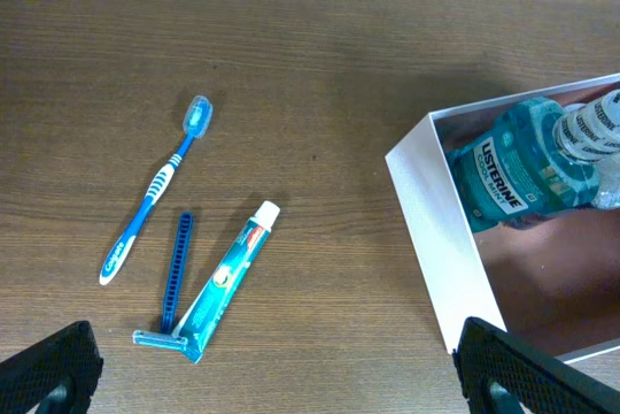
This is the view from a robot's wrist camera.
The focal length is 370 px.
- measured fingertip distance to the toothbrush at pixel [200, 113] (cm): 28.1
- fingertips → the mouthwash bottle at pixel [524, 171] (cm): 22.1
- forward distance from the jaw tips along the approach axis to the toothpaste tube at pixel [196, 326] (cm): 16.0
